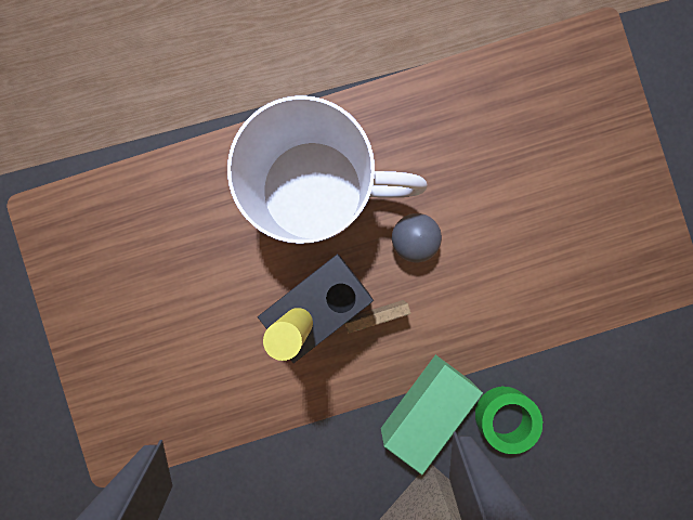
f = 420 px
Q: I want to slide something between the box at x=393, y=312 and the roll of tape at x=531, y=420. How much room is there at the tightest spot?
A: approx. 98 mm
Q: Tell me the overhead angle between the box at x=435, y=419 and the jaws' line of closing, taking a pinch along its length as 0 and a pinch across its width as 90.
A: approx. 52°
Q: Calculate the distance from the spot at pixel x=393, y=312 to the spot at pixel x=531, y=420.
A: approx. 145 mm
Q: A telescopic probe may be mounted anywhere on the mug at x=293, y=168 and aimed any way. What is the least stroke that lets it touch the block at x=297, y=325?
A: approx. 12 mm
